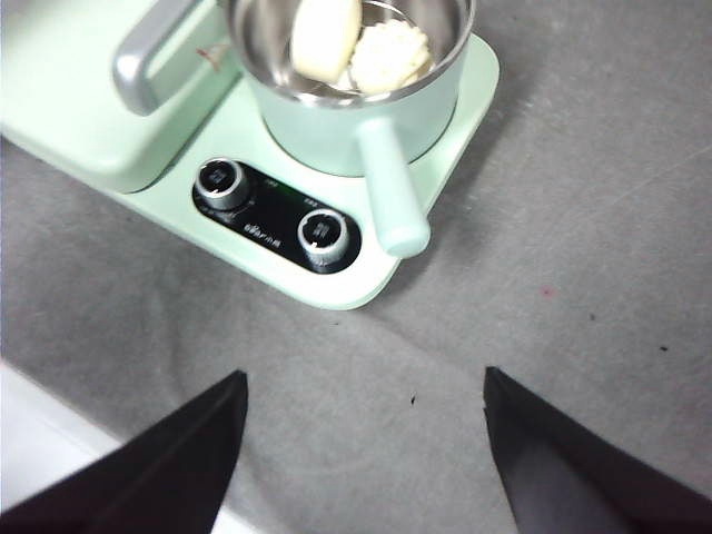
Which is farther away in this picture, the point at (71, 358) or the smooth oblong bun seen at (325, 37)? The point at (71, 358)
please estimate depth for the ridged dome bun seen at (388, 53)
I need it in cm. 32.6cm
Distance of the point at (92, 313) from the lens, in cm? 39.8cm
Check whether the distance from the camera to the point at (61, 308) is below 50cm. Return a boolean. True
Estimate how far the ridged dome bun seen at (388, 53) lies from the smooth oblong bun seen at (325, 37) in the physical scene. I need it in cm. 4.2cm
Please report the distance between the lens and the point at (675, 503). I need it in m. 0.069m
